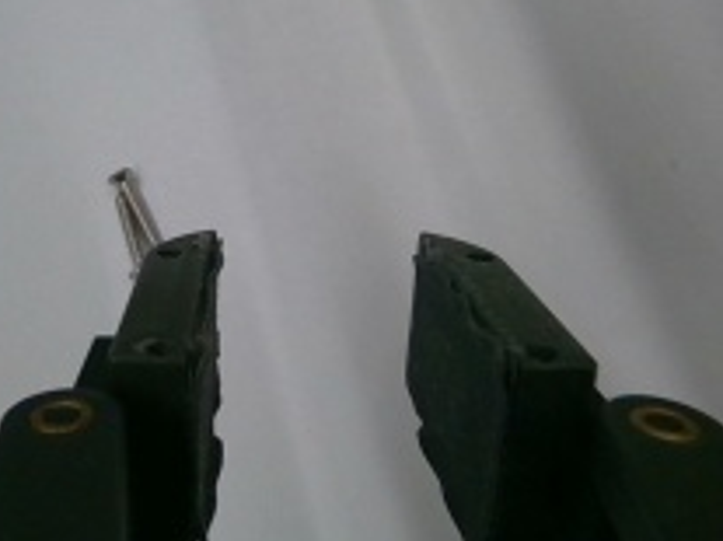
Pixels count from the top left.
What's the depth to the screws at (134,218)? 192 millimeters.
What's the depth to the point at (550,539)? 79 millimeters.
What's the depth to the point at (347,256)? 191 millimeters.
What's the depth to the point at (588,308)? 189 millimeters.
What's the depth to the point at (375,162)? 198 millimeters.
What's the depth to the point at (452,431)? 87 millimeters.
